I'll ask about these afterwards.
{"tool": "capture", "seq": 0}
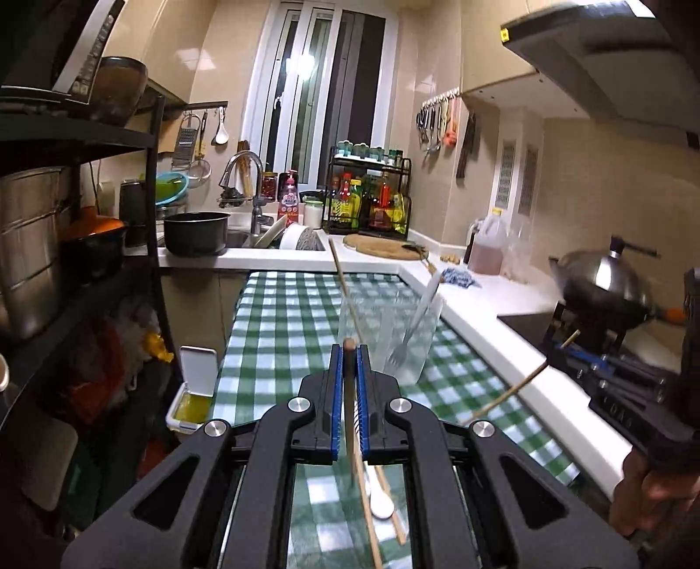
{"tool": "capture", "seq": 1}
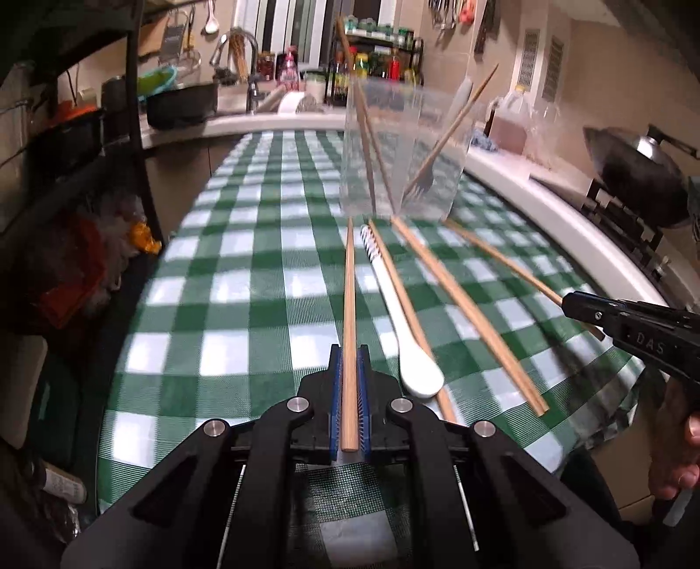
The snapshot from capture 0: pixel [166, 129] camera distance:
95.6 centimeters
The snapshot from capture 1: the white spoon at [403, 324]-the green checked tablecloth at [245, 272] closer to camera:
the white spoon
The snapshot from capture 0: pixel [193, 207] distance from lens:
116.3 centimeters
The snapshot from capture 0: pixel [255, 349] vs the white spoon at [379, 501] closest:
the white spoon at [379, 501]
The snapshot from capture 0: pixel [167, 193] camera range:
91.6 centimeters
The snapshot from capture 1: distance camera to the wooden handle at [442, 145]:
26.2 centimeters
